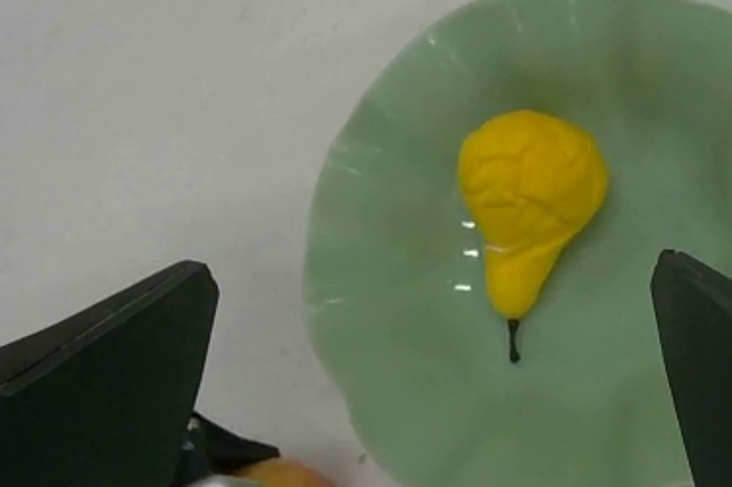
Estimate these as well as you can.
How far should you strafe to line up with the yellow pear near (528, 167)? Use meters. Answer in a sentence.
The lateral move that lines the hand up with the yellow pear near (528, 167) is 0.036 m to the right.

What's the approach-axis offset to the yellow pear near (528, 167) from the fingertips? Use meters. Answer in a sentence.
Along where the gripper points, the separation between its tips and the yellow pear near (528, 167) is 0.128 m.

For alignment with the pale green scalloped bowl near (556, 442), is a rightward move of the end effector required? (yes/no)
Yes

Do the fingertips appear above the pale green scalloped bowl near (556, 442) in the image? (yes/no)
Yes.

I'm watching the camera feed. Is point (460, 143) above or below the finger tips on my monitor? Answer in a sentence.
Point (460, 143) appears above the finger tips in the picture.

